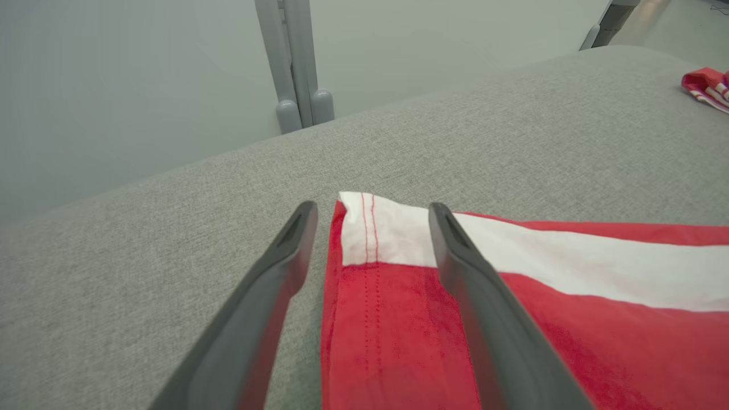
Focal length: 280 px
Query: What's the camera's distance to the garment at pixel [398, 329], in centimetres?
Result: 10.9 cm, roughly.
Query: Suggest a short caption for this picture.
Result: Red and white cloth beneath a robot gripper
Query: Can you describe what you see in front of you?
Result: A red cloth with a white band lies on a grey, textured surface, with my two dark gripper fingers over it. Another red and white piece of fabric is at the right edge. Behind the surface are pale grey panels with grey upright posts.
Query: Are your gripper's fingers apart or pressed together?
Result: They are apart, with a clear gap between them.
